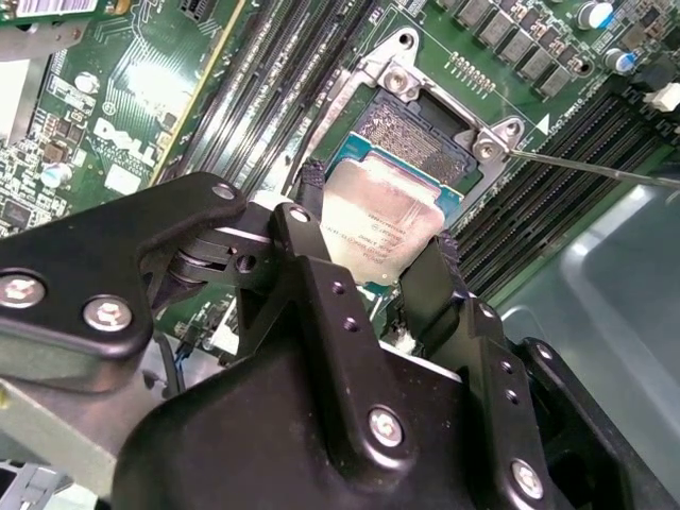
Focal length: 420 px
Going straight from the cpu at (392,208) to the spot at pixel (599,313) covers ten centimetres.
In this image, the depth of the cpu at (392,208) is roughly fourteen centimetres.
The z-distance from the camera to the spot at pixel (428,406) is eight centimetres.
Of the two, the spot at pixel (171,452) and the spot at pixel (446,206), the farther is the spot at pixel (446,206).
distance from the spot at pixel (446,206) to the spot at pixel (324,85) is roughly seven centimetres
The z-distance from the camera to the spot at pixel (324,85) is sixteen centimetres.
